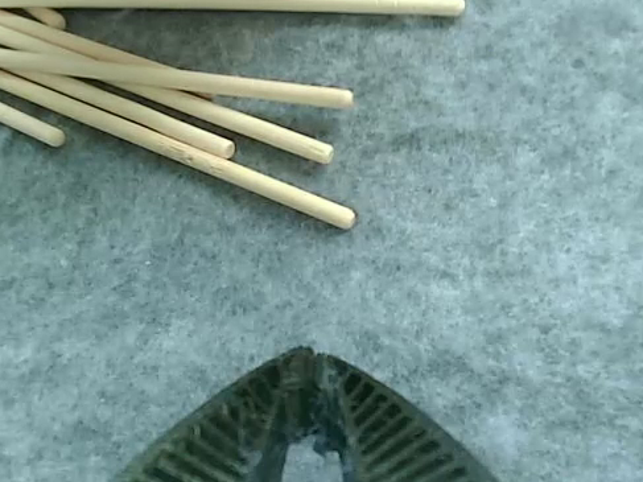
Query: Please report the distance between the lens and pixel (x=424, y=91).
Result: Around 0.171 metres.
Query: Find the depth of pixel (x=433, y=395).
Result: Around 0.143 metres.
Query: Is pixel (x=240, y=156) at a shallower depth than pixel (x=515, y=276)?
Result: Nope.
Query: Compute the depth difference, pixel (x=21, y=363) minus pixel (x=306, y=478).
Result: Around 0.023 metres.
